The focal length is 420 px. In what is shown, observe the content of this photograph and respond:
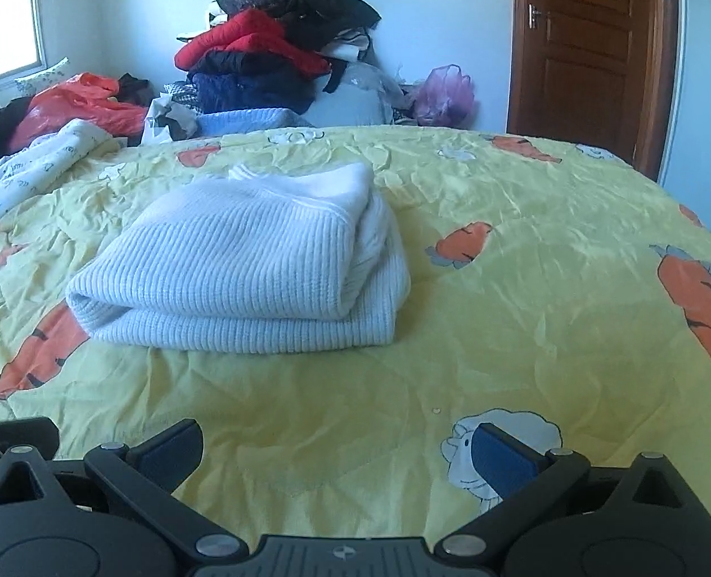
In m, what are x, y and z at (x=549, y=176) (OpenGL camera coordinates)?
(0.282, 0.169, -0.555)

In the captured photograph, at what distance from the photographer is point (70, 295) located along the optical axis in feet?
0.823

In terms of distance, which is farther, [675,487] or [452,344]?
[452,344]

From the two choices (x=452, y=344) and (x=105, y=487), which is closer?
(x=105, y=487)

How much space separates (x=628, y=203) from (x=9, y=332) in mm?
747

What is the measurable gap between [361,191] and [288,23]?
1.757 meters

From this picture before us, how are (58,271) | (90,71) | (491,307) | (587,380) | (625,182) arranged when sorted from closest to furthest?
1. (587,380)
2. (491,307)
3. (58,271)
4. (625,182)
5. (90,71)

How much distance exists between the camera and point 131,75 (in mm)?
2354

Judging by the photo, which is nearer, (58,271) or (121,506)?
(121,506)

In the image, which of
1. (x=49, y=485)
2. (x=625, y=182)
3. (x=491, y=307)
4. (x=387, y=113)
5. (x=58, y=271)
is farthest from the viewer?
(x=387, y=113)

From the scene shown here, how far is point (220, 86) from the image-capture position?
1.562 metres

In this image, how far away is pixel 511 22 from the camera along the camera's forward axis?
1.892 meters

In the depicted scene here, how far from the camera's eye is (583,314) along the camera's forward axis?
294mm

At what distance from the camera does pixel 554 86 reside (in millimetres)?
2015

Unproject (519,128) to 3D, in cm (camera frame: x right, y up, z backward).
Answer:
(94.4, 94.0, -218.1)

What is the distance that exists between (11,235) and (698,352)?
85.0 centimetres

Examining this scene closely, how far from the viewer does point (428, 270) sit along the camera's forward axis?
0.348 meters

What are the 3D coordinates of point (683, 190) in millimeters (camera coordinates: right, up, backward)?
(1050, 340, -1018)

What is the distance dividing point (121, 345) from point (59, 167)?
586 millimetres

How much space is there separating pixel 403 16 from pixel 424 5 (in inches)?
5.55

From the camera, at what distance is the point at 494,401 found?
232 millimetres

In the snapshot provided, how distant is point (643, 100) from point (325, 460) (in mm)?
2753

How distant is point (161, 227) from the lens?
293mm
